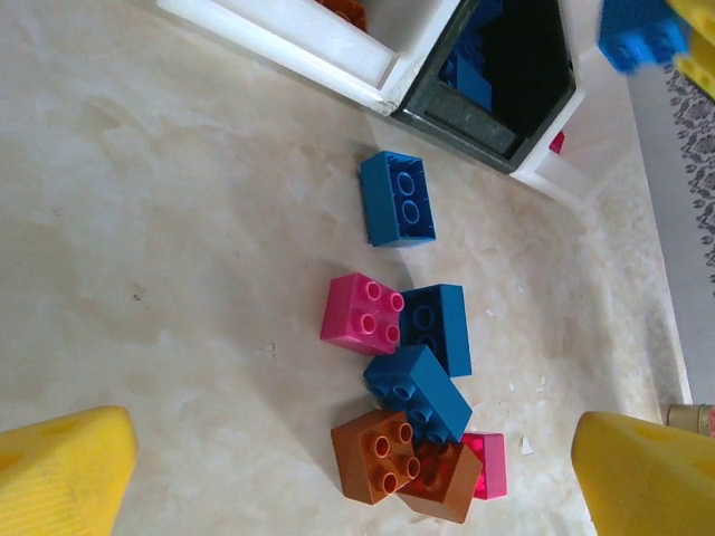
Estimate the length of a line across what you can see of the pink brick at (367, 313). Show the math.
Physical size ~ 3.6 cm
Edges: (326, 306), (399, 320)
Size in the image = sqrt((399 - 326)**2 + (320 - 306)**2) = 74 px
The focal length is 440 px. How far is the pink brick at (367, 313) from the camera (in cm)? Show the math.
Depth = focal length * physical size / size in the image = 440 * 3.6 / 74 = 21.4 cm
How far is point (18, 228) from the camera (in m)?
0.139
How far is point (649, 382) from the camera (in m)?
0.500
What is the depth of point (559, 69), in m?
0.283
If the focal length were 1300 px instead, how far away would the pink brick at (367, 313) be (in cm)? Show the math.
Depth = focal length * physical size / size in the image = 1300 * 3.6 / 74 = 63.2 cm
